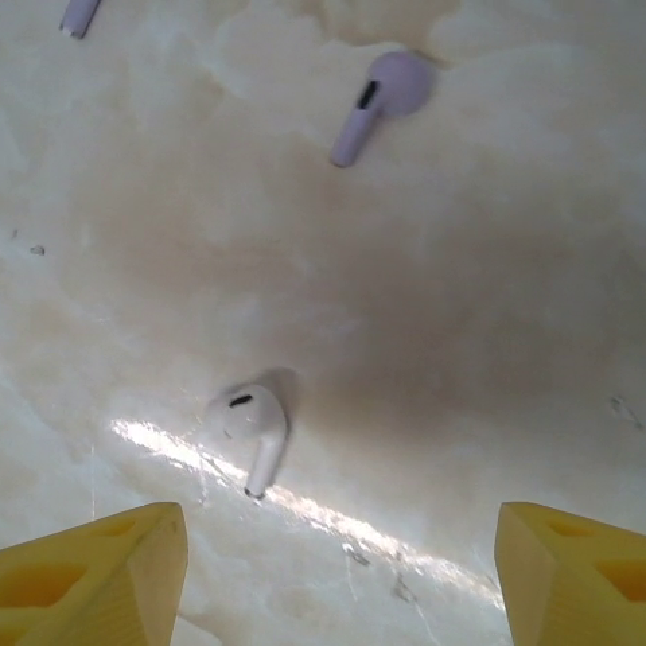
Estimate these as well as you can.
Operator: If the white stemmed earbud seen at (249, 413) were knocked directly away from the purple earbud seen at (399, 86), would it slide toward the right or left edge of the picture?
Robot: Left.
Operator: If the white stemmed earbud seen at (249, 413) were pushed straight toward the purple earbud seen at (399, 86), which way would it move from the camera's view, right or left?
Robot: Right.
